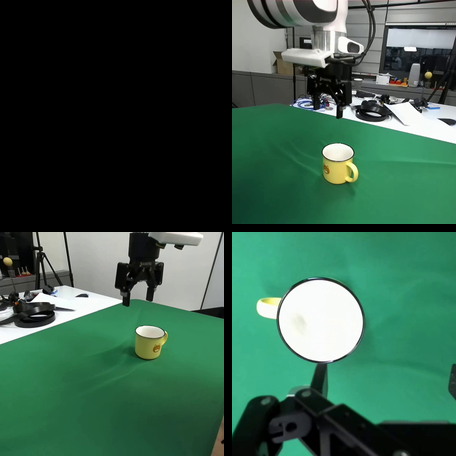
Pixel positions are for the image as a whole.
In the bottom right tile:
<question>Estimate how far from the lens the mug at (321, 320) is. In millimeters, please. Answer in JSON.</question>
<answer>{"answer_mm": 255}</answer>
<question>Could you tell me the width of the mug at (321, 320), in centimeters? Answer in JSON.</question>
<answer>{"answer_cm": 9.6}</answer>
